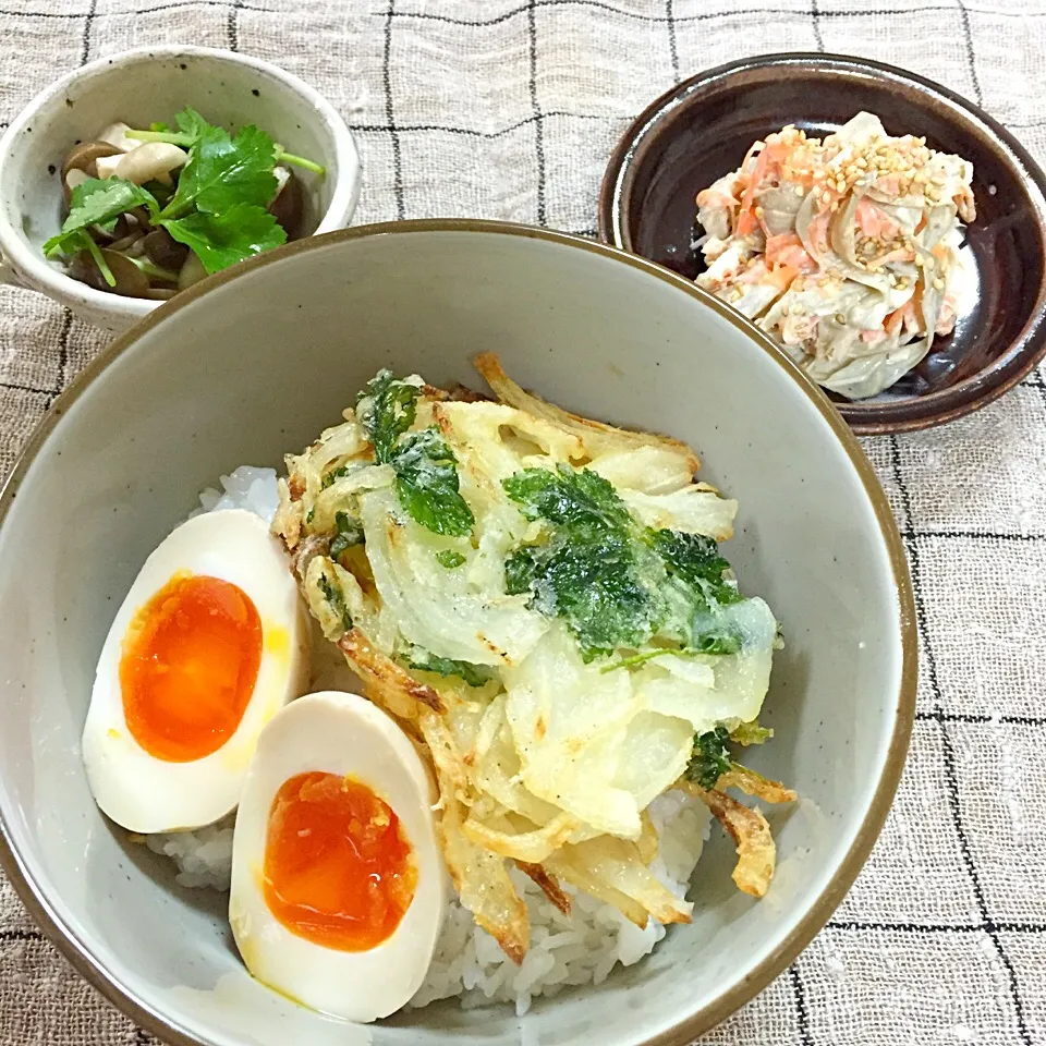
Which is at a greater distance from the camera, the soft-boiled egg half at (337, 861) or the green herb garnish at (196, 199)? Use a full sentence.
Answer: Comparing the green herb garnish at (196, 199) and the soft-boiled egg half at (337, 861), the more distant object is the green herb garnish.
Does a 83 mm opening suffice to grasp the creamy salad with mayonnaise across its width?
Answer: yes
What is the distance between the soft-boiled egg half at (337, 861) and the creamy salad with mayonnaise at (841, 247), measured point to point in millimetres? Use a full sentence.
Answer: Going straight from the soft-boiled egg half at (337, 861) to the creamy salad with mayonnaise at (841, 247) covers 181 mm.
What's the z-distance of the creamy salad with mayonnaise from the camera in millimetres? Use a full sentence.
Answer: Seen from the camera, the creamy salad with mayonnaise lies at a depth of 345 mm.
Length of the soft-boiled egg half at (337, 861) in millimetres? Use a full sentence.
Answer: The estimated length of the soft-boiled egg half at (337, 861) is 52 mm.
